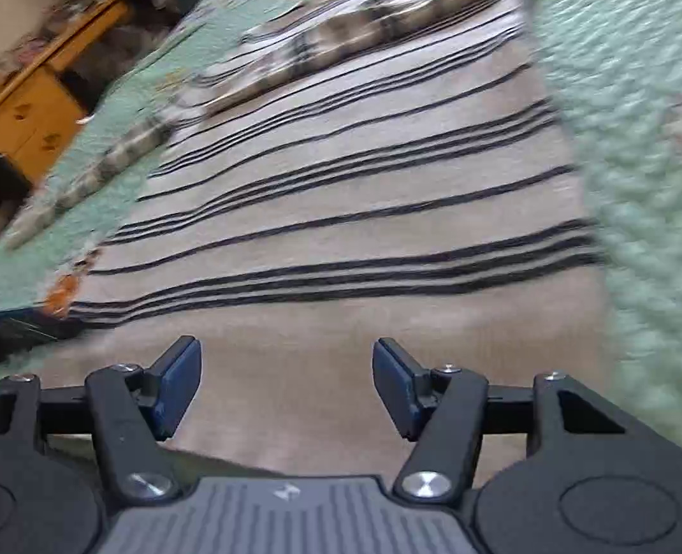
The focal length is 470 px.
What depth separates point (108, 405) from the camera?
7.5 centimetres

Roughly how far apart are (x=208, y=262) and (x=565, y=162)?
0.598ft

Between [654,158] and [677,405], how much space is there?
107 millimetres

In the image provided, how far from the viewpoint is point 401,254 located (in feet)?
0.626

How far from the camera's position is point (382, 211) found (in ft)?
0.684

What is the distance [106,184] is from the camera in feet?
1.275

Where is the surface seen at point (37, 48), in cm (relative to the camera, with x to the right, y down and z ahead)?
(-116.5, -87.3, 140.8)

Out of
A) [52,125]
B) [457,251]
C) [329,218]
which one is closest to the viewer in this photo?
[457,251]

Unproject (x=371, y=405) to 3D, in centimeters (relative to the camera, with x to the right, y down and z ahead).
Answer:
(1.1, 4.4, 16.1)

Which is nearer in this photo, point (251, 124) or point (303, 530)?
point (303, 530)

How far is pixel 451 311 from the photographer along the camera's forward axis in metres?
0.168

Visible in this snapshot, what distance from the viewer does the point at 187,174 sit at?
31.6 cm

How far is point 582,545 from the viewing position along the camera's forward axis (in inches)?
1.80

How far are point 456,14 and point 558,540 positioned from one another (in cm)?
31.8

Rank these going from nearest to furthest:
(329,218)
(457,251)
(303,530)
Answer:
(303,530) < (457,251) < (329,218)

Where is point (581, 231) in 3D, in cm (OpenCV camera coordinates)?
(9.1, -1.5, 16.2)

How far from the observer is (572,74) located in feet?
0.690

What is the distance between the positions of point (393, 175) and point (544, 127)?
75mm

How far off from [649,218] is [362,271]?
0.120 m

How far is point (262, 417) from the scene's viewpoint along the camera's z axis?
17.6 centimetres

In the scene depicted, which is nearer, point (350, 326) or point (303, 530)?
point (303, 530)

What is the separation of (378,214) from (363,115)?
0.257 ft

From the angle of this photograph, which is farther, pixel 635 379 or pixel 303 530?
pixel 635 379
